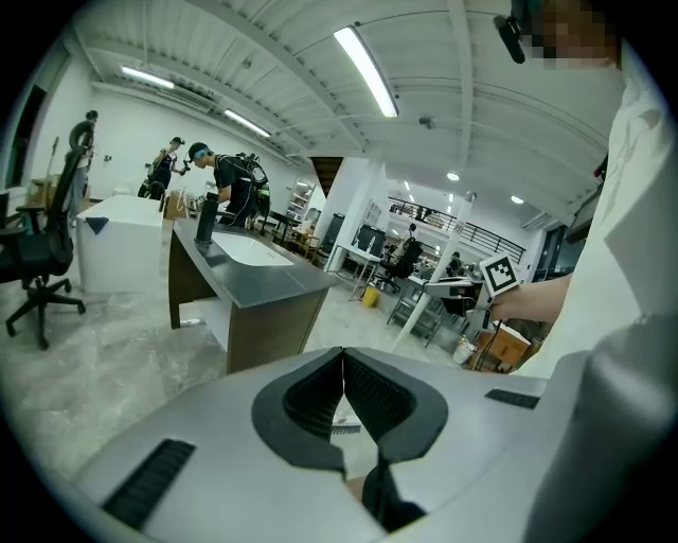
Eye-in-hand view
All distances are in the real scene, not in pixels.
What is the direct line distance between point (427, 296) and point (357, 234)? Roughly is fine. About 2.9 m.
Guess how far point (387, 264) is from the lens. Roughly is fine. About 3.1 m.
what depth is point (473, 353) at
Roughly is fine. About 1.7 m.
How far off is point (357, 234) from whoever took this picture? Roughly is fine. About 3.2 m.
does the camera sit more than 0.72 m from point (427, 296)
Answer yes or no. No.
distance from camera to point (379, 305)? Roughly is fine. About 2.8 m.
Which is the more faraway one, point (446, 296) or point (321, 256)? Point (321, 256).
